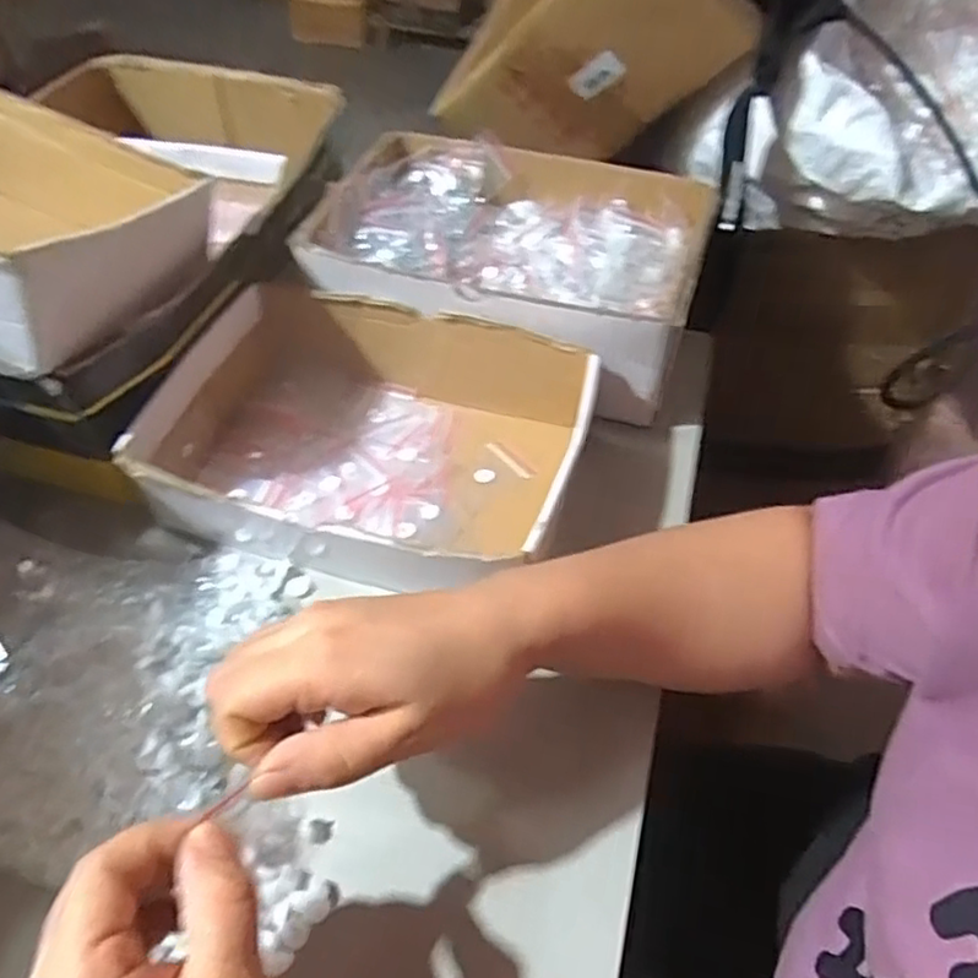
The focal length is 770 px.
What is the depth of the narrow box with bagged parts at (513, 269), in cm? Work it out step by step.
Edges: (296, 231), (681, 337)
True span ≈ 28.2 cm
Span in the image = √((681 - 296)² + (337 - 231)²) = 399 px
Distance = focal length × true span / span in the image = 770 × 28.2 / 399 = 54.4 cm
